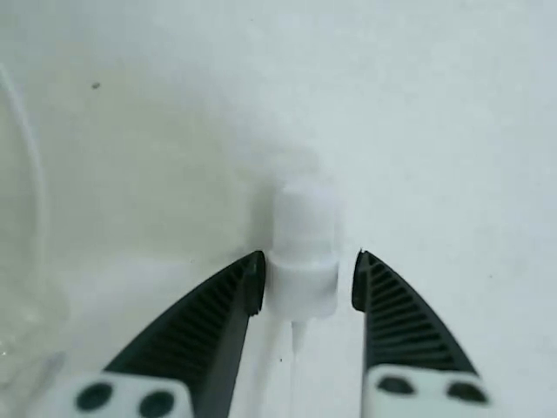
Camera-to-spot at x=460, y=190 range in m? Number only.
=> 0.157
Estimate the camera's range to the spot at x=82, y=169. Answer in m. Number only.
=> 0.129
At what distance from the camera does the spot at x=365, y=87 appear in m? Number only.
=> 0.137
